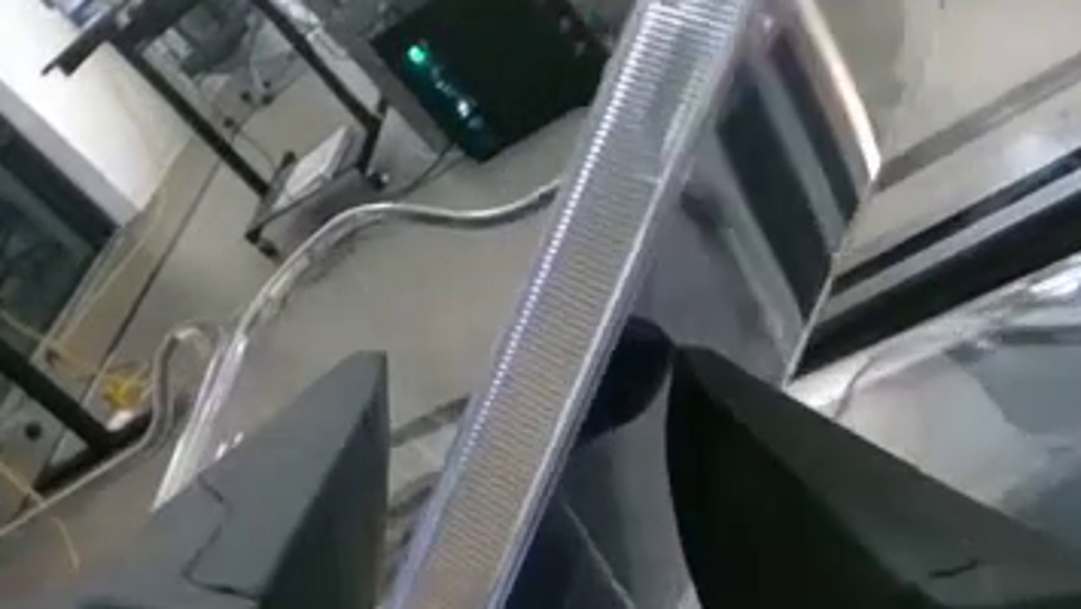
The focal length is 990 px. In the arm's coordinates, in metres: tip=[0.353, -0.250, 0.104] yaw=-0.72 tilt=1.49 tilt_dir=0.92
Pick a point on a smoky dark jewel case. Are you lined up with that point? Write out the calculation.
Smoky dark jewel case: pixel (616, 248)
Where the gripper would land if lowered straight down: (618, 475)
Offset right in the image ≈ 0.019 m
Offset up in the image ≈ -0.007 m (measured in the arm's xy plane; from this camera angle, the point appears above the landing spot)
Image right, in the arm's axes = (cos(yaw), sin(yaw)) = (cos(-0.72), sin(-0.72)) = (0.752, -0.659)
Image up, in the arm's axes = (-sin(yaw), cos(yaw)) = (0.659, 0.752)
Move = offset right · image right + offset up · image up = 0.019 · (0.752, -0.659) + (-0.007) · (0.659, 0.752) = (0.010, -0.018) m
Goal = tip + move = (0.353, -0.250) + (0.010, -0.018) = (0.363, -0.268) m
Distance to move = √(0.010² + (-0.018)²) = 0.021 m
Lined up (within 0.02 m)? 0.021 ≥ 0.02, so no
